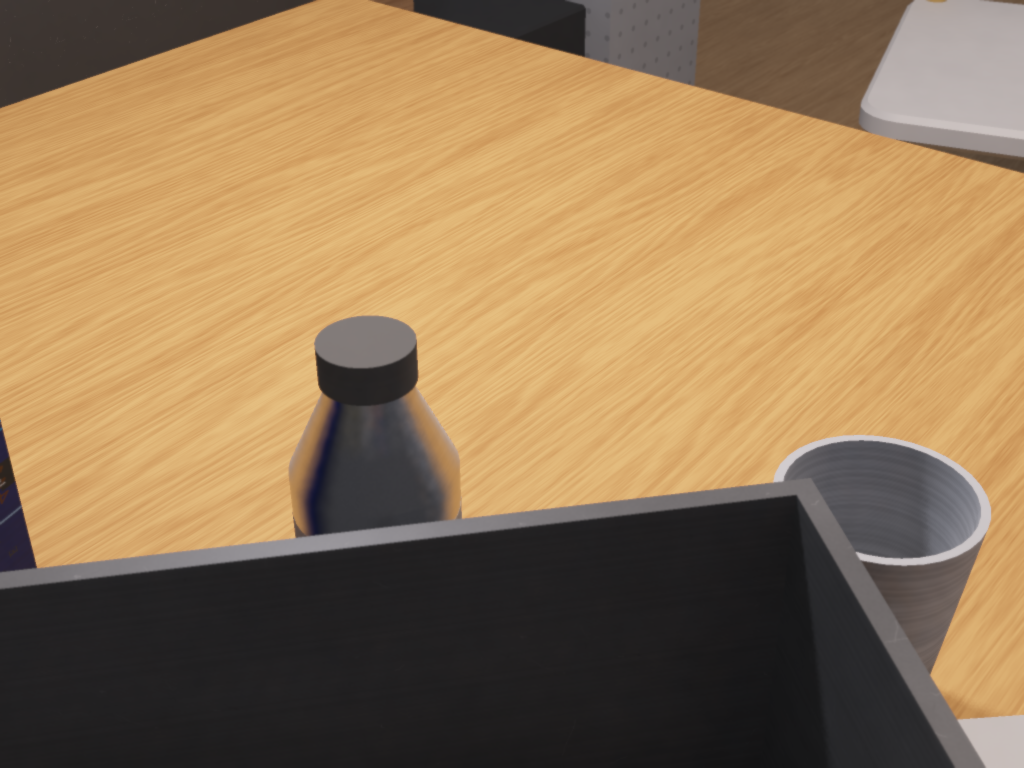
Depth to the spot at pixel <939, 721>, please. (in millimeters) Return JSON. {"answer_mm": 317}
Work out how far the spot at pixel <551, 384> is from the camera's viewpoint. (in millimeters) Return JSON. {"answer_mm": 658}
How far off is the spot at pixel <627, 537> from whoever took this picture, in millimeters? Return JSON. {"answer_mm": 386}
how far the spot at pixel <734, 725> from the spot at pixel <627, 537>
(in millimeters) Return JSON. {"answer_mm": 90}
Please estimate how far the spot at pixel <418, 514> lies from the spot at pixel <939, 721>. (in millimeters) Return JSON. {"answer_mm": 164}
